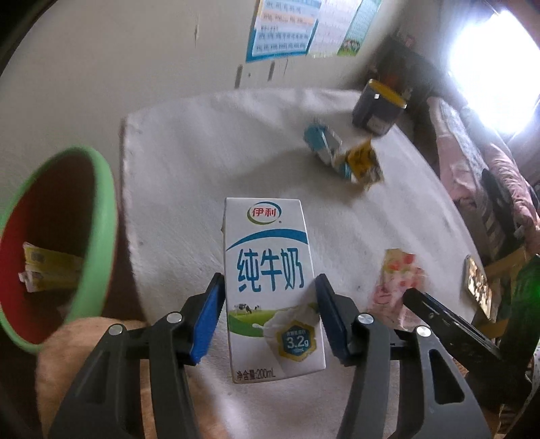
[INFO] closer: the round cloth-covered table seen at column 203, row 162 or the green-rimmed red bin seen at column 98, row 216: The green-rimmed red bin.
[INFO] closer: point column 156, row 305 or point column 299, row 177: Point column 156, row 305.
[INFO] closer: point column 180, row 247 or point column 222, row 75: Point column 180, row 247.
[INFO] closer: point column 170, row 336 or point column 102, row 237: Point column 170, row 336.
